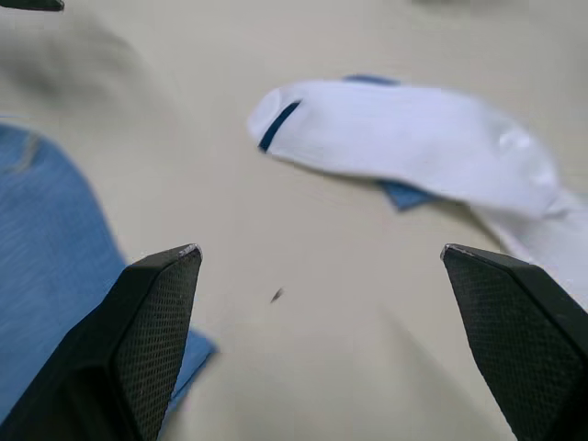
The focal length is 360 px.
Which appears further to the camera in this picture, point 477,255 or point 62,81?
point 62,81

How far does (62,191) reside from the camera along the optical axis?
195 millimetres

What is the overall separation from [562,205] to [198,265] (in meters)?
0.228

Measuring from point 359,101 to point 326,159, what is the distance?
51 millimetres

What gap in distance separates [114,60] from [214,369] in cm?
24.7

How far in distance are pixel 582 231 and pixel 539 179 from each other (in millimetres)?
40

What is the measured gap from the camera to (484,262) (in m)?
0.082

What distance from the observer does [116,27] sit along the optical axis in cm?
30.1

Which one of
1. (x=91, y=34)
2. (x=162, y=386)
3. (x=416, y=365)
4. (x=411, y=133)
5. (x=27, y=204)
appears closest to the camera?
(x=162, y=386)

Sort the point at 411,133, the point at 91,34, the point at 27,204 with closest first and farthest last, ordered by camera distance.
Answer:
the point at 27,204 → the point at 411,133 → the point at 91,34

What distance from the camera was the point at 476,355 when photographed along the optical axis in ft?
0.279

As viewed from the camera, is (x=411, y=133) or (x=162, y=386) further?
(x=411, y=133)

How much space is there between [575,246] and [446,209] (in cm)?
7.5

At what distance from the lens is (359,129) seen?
0.783 feet

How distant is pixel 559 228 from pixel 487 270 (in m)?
0.174

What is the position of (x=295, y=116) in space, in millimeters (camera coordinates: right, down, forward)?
(2, -70, 243)

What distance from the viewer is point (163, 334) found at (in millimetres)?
75

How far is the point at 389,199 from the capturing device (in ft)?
0.734

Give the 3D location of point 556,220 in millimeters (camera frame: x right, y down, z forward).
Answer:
(159, 1, 212)

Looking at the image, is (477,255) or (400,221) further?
(400,221)

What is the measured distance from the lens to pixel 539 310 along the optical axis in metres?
0.064

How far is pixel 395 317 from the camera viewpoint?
168 mm

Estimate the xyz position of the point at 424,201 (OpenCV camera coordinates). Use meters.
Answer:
(0.083, -0.011, 0.226)
